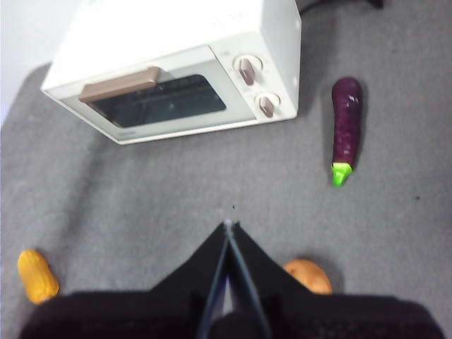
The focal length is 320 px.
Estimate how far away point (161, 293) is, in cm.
5.8
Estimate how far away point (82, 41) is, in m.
0.500
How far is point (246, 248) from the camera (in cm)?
10.5
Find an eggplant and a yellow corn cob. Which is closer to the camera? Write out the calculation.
Eggplant: pixel (347, 91), depth ≈ 45.6 cm
Yellow corn cob: pixel (39, 282), depth ≈ 55.0 cm
Compare the depths: 45.6 < 55.0
Closer to the camera: eggplant
